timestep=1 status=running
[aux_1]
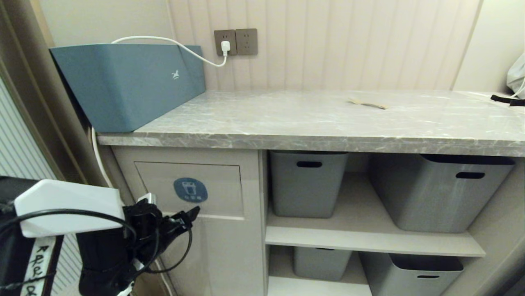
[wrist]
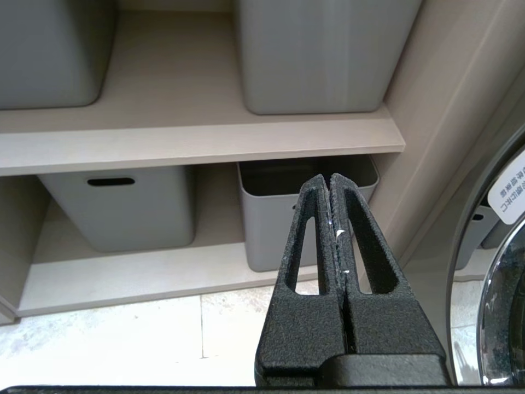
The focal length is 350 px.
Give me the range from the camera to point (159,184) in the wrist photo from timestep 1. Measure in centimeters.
68.5
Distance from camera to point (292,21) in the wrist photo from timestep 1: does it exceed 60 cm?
Nope
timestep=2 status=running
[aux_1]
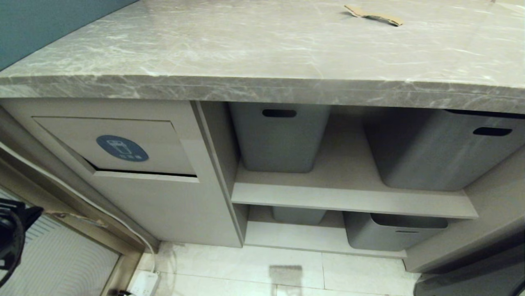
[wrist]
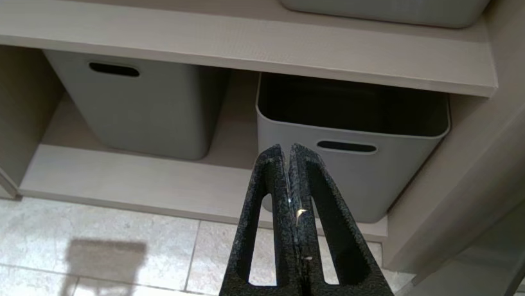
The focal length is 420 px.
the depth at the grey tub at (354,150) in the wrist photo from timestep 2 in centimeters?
58.4
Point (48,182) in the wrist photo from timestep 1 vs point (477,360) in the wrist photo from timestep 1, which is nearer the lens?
point (477,360) in the wrist photo from timestep 1
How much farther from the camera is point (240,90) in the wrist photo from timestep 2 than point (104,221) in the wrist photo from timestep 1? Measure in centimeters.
18.5
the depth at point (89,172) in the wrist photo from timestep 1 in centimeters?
64.1
